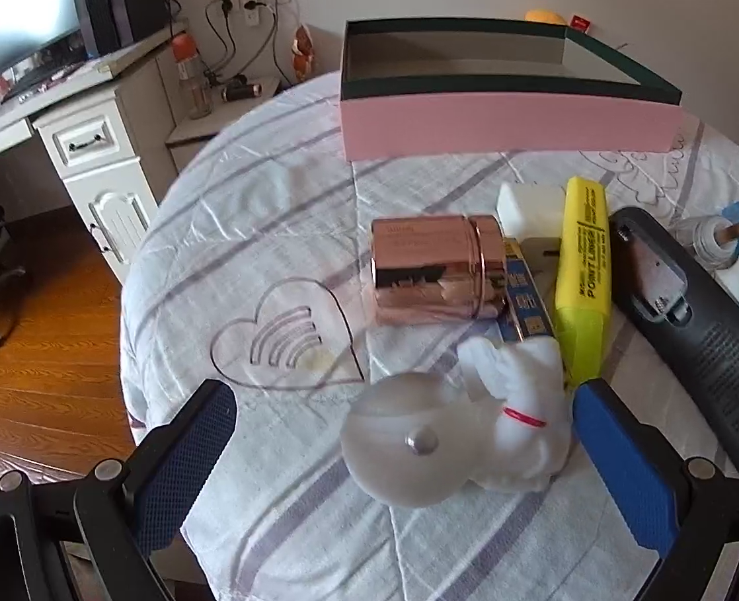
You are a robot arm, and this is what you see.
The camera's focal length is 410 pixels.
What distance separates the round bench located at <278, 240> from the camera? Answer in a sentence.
That's 0.221m.
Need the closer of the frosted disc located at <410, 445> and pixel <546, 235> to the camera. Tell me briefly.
The frosted disc located at <410, 445>, it seems.
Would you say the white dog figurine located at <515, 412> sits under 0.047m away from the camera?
No
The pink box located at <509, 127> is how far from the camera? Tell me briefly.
Estimated at 0.261m.
